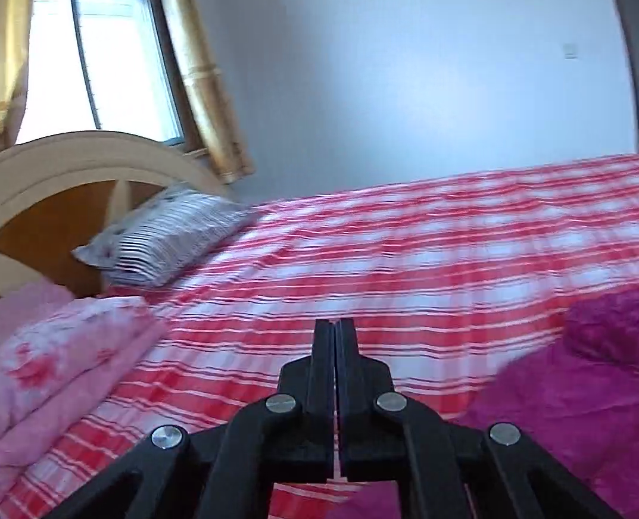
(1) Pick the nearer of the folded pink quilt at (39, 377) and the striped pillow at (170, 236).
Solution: the folded pink quilt
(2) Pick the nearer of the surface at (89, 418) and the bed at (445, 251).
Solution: the surface at (89, 418)
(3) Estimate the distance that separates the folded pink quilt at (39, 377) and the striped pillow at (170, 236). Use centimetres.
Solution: roughly 64 cm
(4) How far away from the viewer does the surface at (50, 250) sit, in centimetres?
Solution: roughly 88 cm
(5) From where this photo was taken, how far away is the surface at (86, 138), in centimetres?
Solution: roughly 101 cm
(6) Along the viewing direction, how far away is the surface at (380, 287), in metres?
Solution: roughly 0.70 m
